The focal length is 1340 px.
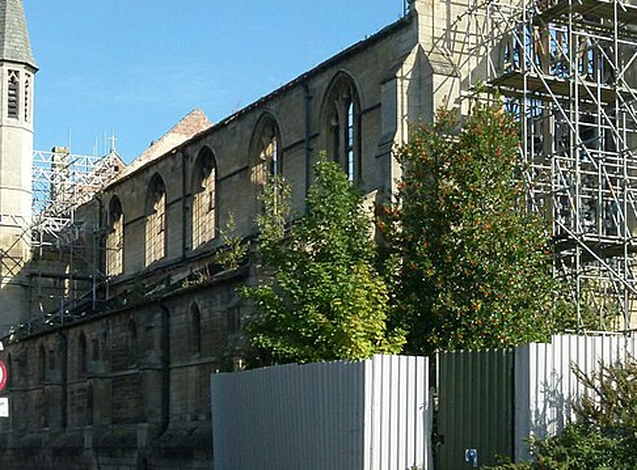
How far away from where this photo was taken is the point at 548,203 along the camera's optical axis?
29347mm

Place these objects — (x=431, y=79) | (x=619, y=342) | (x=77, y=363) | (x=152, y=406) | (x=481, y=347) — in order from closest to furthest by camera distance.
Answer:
(x=619, y=342), (x=481, y=347), (x=431, y=79), (x=152, y=406), (x=77, y=363)

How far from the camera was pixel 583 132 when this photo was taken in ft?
113

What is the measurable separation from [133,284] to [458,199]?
2607 cm

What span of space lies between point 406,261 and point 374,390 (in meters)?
5.47

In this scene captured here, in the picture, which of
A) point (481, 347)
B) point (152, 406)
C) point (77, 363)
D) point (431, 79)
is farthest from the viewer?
point (77, 363)

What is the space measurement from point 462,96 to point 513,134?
552cm

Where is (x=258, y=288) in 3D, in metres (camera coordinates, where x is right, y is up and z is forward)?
(-1.20, -1.08, 27.16)

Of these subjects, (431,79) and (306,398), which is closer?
(306,398)

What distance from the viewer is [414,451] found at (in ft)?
68.2

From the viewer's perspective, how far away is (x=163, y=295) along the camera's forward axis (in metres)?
39.5

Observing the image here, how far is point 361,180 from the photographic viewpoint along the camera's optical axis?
3422 cm

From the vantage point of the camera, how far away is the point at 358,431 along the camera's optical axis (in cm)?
2081

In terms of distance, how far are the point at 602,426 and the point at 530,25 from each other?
50.4 ft

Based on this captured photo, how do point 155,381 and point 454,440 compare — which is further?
point 155,381

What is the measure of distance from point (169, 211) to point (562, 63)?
19.2 m

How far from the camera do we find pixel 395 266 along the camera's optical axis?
25.6 m

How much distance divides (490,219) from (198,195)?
2190cm

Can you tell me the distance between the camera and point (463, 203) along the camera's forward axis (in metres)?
25.2

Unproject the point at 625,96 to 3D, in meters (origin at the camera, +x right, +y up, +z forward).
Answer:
(7.59, 3.43, 33.06)

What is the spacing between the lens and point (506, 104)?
32.4m

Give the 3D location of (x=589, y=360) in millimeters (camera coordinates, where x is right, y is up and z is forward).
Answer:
(3964, -1842, 19703)

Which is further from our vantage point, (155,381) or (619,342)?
(155,381)
